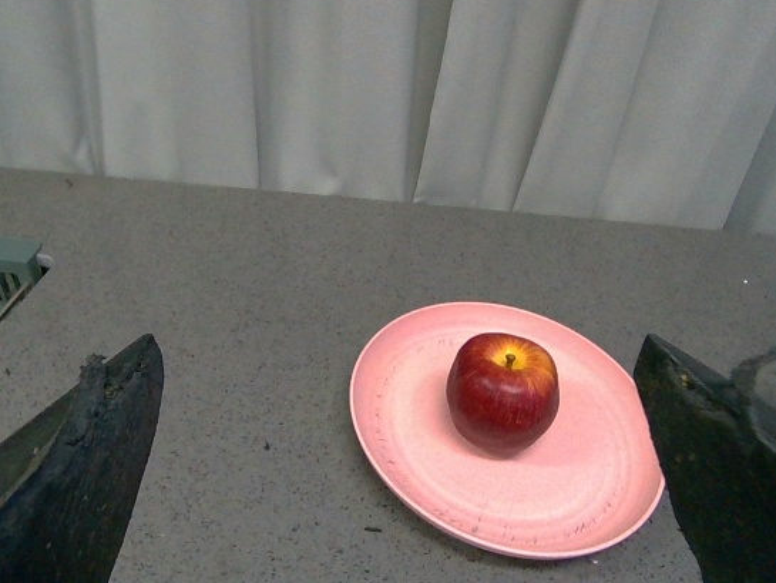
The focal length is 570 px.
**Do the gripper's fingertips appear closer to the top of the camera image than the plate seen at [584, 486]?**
Yes.

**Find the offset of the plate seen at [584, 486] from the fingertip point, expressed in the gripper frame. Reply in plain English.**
My fingers reach the plate once I move 158 mm right, 270 mm down and 176 mm forward.

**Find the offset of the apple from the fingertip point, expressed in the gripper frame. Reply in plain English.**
My fingers reach the apple once I move 96 mm right, 195 mm down and 198 mm forward.

